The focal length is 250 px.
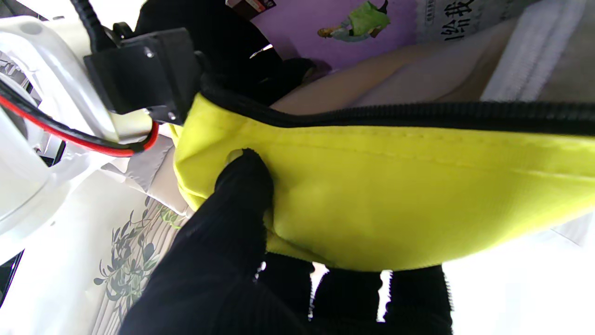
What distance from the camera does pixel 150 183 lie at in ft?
2.609

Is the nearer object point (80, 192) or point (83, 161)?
point (83, 161)

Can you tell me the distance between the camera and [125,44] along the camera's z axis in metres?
0.108

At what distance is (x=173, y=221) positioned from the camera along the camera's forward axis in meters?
0.719

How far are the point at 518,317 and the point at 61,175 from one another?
645 mm

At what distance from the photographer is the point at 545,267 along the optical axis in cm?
43.4

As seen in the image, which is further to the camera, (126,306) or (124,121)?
(126,306)

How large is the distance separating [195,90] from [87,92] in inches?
1.93

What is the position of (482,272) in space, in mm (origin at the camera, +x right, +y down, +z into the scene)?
(360, 181, 457)

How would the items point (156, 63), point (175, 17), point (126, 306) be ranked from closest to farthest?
1. point (156, 63)
2. point (175, 17)
3. point (126, 306)

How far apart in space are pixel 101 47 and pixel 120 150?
50 millimetres

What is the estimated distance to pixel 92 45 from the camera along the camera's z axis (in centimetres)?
10.8

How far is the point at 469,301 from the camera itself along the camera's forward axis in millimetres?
451

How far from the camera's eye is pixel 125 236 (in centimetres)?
75.3

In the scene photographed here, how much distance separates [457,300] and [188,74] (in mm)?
567

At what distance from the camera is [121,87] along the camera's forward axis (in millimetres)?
114

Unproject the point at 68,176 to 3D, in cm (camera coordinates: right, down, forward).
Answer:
(-11.4, 0.2, 13.2)

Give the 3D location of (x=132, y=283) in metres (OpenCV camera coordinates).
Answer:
(-0.418, 0.304, 0.692)

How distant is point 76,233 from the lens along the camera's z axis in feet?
2.651

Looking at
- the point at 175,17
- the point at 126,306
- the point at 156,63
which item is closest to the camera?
the point at 156,63

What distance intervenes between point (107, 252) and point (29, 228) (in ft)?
2.543
